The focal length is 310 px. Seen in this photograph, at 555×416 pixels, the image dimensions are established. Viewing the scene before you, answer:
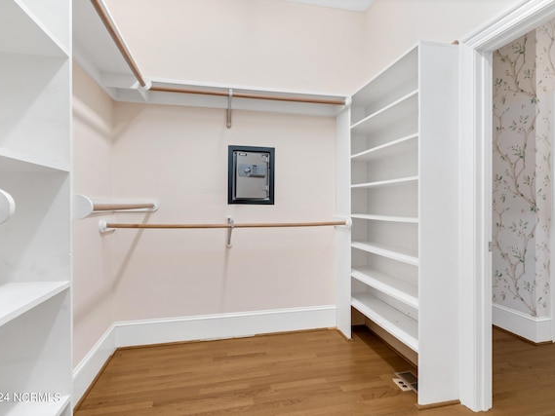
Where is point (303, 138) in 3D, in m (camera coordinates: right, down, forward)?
(0.22, -0.58, 2.65)

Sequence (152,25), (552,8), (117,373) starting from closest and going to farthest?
(552,8) → (117,373) → (152,25)

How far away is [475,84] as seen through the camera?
63.7 inches

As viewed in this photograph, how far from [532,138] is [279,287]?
7.82 ft

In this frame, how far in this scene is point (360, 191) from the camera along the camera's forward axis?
272 cm

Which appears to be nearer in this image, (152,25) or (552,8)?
(552,8)

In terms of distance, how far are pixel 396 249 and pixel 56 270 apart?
1891 millimetres

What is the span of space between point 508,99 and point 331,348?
2.58 m

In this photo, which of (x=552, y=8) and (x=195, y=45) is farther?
(x=195, y=45)

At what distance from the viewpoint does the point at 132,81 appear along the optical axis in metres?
2.08

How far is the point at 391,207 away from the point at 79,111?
210cm

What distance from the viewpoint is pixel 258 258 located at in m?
2.58

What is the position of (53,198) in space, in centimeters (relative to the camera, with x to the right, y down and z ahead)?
(-68, -3, 97)

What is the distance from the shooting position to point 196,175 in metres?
2.47

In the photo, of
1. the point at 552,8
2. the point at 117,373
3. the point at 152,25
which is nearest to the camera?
the point at 552,8

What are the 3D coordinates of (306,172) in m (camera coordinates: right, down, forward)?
(0.25, -0.30, 2.65)

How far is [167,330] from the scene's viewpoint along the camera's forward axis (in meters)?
2.42

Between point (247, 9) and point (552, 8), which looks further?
point (247, 9)

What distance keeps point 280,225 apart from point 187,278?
2.76ft

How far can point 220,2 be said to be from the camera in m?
2.52

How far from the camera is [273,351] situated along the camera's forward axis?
90.0 inches

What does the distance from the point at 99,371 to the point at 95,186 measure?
117cm

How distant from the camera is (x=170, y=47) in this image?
2.44 m
